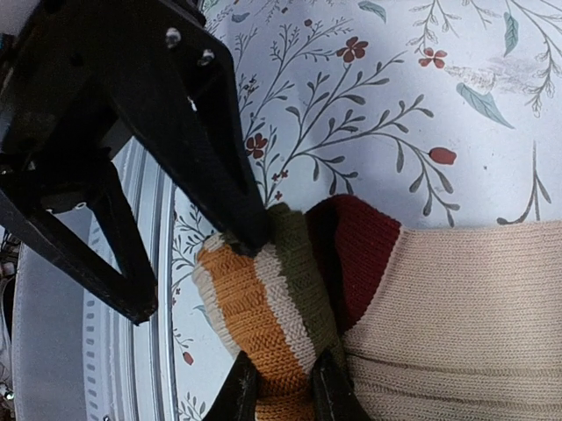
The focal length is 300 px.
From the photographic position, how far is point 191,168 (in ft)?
0.23

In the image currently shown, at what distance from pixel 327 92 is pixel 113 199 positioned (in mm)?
116

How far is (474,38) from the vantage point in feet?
0.36

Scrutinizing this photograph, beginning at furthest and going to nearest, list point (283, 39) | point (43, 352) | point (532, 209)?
point (43, 352)
point (283, 39)
point (532, 209)

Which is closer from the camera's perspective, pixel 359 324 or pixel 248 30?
pixel 359 324

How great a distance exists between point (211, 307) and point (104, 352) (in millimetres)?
162

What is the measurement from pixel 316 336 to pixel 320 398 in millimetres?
19

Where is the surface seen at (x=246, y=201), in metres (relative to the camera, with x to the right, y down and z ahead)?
(-0.010, -0.002, 0.084)

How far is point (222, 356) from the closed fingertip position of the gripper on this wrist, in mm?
52

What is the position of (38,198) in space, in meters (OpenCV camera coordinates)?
(-0.086, -0.003, 0.081)

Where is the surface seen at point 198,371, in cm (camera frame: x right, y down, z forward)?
(-4.4, 8.5, 13.6)

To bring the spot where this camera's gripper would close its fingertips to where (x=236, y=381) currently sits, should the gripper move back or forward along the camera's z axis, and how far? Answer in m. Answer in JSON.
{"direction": "back", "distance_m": 0.022}

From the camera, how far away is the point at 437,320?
0.278 feet

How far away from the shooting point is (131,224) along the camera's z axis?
0.12 metres

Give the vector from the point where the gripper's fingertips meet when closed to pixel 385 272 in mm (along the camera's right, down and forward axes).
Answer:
(35, -30, 6)

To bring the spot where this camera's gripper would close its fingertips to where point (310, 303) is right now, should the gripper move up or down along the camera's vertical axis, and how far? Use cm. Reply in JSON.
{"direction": "up", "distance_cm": 2.4}

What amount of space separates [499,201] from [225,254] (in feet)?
0.32

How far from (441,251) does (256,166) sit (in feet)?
0.33

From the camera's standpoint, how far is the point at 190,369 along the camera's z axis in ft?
0.46

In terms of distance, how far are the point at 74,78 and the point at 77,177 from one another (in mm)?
51

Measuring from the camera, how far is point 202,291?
9.6 cm

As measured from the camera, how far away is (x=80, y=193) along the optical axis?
0.10 metres

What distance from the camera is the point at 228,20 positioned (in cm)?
23.3

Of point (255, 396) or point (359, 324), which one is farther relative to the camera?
point (359, 324)

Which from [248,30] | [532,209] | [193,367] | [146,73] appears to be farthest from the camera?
[248,30]

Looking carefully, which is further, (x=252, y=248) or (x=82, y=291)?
(x=82, y=291)

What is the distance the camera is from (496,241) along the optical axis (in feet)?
0.27
